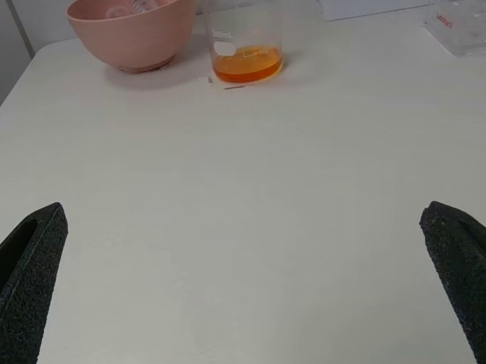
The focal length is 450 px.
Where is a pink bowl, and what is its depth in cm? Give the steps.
Pixel: (136, 42)
Edges: (72, 27), (192, 27)
Apparent span = 192 - 72 = 120 px
True span: about 12.8 cm
Depth = focal length * true span / apparent span = 450 * 12.8 / 120 = 48.0 cm
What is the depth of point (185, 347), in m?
0.255
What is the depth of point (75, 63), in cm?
57.0
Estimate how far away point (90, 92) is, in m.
0.506
